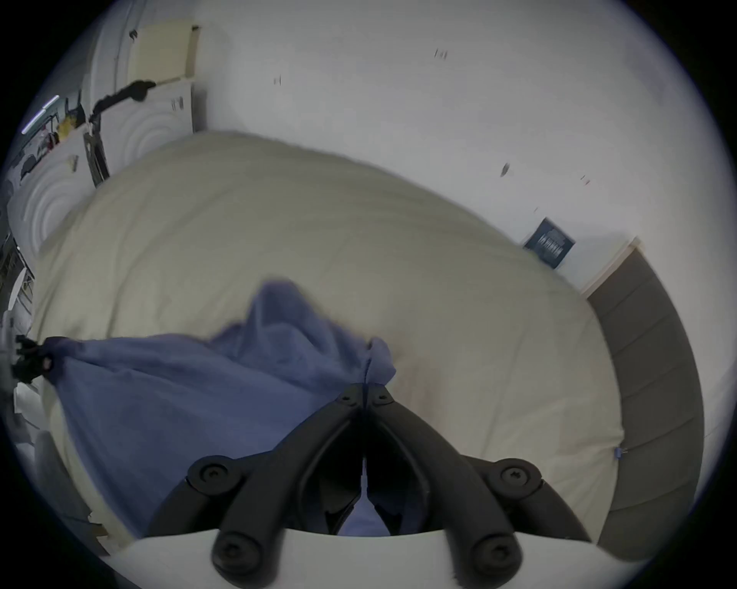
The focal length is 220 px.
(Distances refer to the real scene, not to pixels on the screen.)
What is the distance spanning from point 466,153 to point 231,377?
2.684 ft

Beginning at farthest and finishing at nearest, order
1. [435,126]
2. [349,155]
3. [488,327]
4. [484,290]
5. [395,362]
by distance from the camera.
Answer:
[349,155]
[435,126]
[484,290]
[488,327]
[395,362]

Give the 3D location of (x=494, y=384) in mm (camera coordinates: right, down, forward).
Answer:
(185, 132, 271)

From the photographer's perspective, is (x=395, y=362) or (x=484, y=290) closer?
(x=395, y=362)

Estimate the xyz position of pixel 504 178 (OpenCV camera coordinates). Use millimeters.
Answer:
(455, -391, 572)

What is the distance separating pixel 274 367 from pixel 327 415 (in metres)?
0.15

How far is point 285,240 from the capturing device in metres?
0.34

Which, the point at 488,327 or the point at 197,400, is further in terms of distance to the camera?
the point at 488,327

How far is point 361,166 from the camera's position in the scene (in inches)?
23.98

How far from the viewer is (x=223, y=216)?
1.105ft

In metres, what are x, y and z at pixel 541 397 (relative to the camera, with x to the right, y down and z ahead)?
(0.292, 0.174, 0.266)

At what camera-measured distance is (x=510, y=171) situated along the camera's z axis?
54.8cm

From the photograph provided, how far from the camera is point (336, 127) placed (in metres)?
0.66

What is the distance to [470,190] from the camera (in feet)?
2.15

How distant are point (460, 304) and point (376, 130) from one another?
672 millimetres

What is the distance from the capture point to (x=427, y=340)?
0.29 m

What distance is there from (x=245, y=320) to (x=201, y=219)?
0.842 ft

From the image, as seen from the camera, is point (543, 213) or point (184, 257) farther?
point (543, 213)

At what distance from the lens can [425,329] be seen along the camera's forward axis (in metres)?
0.30

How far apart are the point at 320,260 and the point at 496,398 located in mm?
338

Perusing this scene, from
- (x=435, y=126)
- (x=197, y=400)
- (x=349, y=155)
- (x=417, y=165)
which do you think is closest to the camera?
(x=197, y=400)

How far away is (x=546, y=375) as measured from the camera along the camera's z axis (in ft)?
0.97

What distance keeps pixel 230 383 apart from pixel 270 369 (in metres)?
0.05
